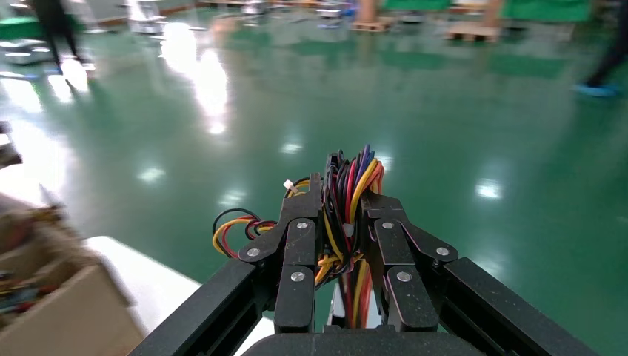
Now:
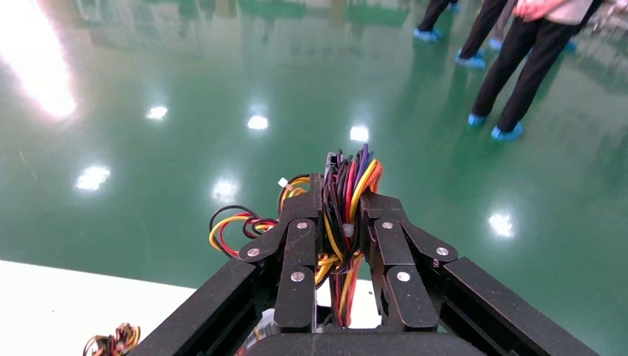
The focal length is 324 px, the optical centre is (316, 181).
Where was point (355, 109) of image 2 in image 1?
[491, 167]
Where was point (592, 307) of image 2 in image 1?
out of view
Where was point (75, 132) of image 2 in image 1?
[230, 161]
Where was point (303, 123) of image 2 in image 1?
[431, 176]
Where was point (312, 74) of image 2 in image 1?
[445, 126]
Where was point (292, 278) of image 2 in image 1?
on the gripper
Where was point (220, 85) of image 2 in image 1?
[352, 131]
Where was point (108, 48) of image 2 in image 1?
[263, 92]
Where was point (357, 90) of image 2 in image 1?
[495, 146]
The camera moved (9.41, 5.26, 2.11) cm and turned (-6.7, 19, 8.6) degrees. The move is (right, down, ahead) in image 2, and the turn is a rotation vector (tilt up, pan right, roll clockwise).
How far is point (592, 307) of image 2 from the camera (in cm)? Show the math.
Same point in image 1: out of view, so can't triangulate
Estimated depth ≈ 156.4 cm
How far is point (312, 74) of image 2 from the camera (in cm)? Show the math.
Same point in image 1: (445, 126)
Lens distortion: small
Corrected for the turn = (445, 126) rotated by (6.7, -19, -8.6) degrees = (322, 81)
Parallax in x = 322 - 312 = 10 px
Pixels from centre = 322 - 316 = 6 px
Depth = (focal length * move right - pixels from centre * move ahead) / parallax = (324 * 9.41 - 6 * 2.11) / 10 = (3048.84 - 12.66) / 10 = 3036.18 / 10 = 303.6 cm
